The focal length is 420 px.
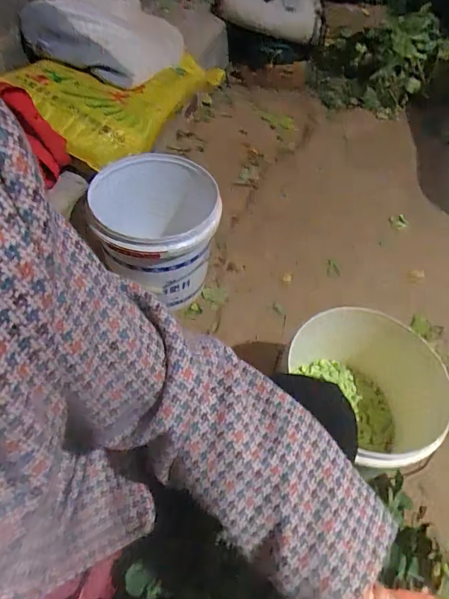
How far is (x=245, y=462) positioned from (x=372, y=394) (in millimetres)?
543

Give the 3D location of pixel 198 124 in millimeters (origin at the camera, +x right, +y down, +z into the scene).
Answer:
(-85, -564, 1345)

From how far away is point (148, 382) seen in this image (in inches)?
12.10

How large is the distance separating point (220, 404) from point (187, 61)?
109.9 centimetres

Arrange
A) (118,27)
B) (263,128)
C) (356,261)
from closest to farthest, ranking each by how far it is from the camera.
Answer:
(118,27)
(356,261)
(263,128)

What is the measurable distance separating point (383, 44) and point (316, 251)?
2.989ft

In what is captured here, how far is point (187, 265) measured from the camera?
82.8 cm

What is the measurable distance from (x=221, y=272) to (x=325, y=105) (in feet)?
2.992

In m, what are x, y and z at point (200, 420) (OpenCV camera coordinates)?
(-0.019, 0.096, 0.336)

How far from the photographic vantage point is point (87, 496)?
39.8 centimetres

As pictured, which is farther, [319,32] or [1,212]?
[319,32]

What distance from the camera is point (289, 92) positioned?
1524 mm

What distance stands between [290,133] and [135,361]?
4.188 feet

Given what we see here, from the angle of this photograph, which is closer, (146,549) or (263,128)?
(146,549)

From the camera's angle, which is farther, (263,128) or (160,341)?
(263,128)

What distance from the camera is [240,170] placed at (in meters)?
1.281

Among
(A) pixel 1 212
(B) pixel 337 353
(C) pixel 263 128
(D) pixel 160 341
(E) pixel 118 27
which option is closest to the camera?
(A) pixel 1 212

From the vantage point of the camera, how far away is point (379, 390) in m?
0.799

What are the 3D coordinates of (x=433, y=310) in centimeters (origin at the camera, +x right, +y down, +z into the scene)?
(49.7, 2.5, 100.8)

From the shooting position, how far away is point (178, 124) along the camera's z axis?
1.181 meters

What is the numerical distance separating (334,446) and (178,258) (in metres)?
0.508

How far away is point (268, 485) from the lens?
33.0cm

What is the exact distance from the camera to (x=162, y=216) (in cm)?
96.2
